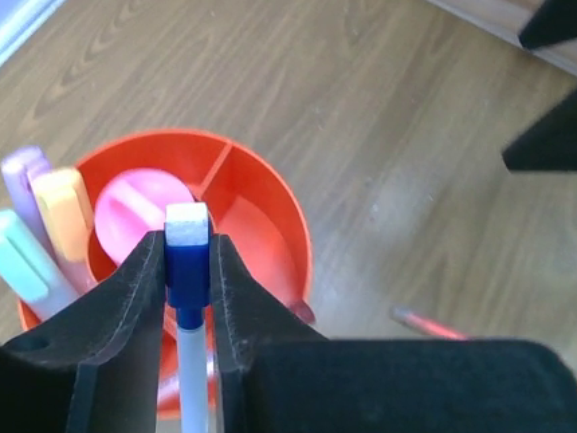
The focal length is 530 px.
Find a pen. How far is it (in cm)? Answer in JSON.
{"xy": [3, 240], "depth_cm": 23.4}
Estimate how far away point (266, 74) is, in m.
0.418
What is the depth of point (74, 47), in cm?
45.1
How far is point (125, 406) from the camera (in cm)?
7.5
